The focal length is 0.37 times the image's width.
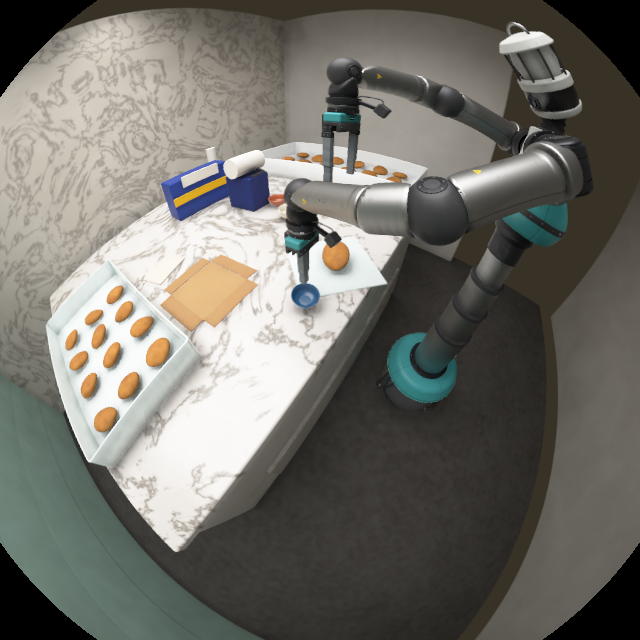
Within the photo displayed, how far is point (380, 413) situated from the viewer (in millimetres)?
1217

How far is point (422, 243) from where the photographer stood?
6.944 feet

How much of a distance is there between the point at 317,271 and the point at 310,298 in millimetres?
126

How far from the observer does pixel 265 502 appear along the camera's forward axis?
907 millimetres

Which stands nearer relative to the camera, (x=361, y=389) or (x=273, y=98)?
(x=361, y=389)

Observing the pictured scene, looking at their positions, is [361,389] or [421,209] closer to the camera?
[421,209]

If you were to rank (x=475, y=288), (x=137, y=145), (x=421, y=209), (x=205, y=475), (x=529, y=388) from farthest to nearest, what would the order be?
(x=529, y=388)
(x=137, y=145)
(x=475, y=288)
(x=205, y=475)
(x=421, y=209)

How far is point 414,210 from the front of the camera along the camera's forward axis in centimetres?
23.2

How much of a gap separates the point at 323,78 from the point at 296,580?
3.52 meters

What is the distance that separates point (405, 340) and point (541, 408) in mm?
1425

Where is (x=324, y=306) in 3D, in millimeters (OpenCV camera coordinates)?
(13, -38, 669)

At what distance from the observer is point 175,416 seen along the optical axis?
0.46m

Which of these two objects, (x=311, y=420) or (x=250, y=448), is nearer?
(x=250, y=448)

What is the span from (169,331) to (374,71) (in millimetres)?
812

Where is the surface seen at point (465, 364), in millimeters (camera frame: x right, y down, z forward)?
(1010, 309, 1396)

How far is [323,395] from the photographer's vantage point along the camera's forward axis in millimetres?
904

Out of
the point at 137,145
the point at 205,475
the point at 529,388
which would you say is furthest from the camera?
the point at 529,388

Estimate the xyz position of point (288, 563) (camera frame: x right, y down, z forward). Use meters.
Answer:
(-0.155, 1.195, 0.699)

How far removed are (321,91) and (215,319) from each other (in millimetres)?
2255

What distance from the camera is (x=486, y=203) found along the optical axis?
0.658 ft

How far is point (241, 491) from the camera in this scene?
0.55m

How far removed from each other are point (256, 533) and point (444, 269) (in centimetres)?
247.2

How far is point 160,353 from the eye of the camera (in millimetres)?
520
